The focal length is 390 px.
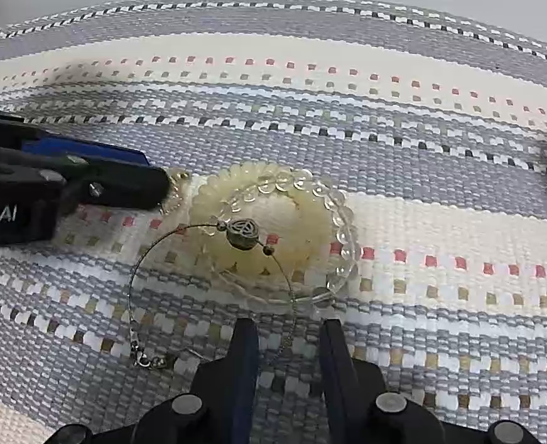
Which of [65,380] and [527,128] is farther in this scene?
[527,128]

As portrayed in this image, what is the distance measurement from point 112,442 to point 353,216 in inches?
4.72

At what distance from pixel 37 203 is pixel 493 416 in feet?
0.51

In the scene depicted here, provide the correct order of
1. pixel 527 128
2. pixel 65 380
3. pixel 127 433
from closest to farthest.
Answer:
pixel 127 433, pixel 65 380, pixel 527 128

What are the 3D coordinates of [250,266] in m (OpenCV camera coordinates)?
(-0.009, 0.016, 0.141)

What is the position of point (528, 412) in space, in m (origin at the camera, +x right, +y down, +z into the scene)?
(0.090, 0.068, 0.103)

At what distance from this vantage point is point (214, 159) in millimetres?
182

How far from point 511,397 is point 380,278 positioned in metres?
0.07

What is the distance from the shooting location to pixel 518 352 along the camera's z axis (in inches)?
4.64

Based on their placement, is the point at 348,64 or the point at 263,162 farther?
the point at 348,64

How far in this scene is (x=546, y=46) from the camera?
0.23 metres

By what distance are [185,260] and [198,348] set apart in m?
0.04

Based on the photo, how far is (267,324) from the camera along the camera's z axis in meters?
0.13

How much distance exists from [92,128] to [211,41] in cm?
9.8

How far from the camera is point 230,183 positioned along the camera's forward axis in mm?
161

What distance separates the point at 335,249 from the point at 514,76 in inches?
7.56

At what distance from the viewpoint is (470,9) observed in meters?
0.24

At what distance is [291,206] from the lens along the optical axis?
157mm

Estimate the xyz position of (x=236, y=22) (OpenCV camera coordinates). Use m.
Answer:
(-0.027, -0.141, 0.247)

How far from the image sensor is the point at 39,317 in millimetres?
134

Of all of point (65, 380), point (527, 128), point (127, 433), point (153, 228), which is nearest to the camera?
point (127, 433)

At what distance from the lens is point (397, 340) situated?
12.5 cm
